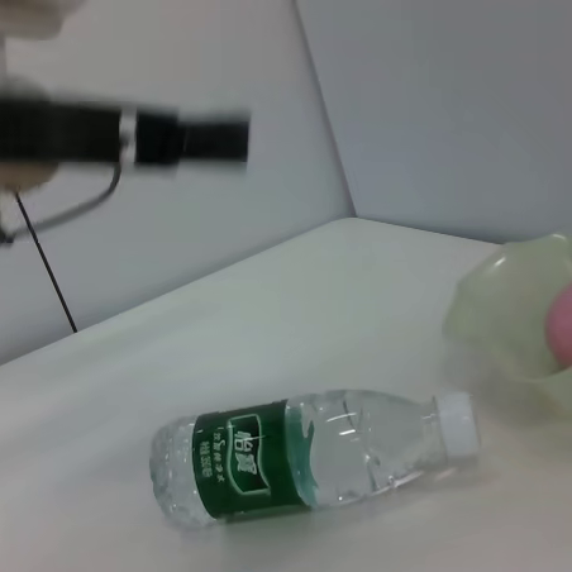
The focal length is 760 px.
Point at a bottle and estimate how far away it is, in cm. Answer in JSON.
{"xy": [337, 448], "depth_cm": 40.3}
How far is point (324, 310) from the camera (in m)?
0.692
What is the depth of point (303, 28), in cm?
86.2
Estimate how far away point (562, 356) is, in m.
0.448
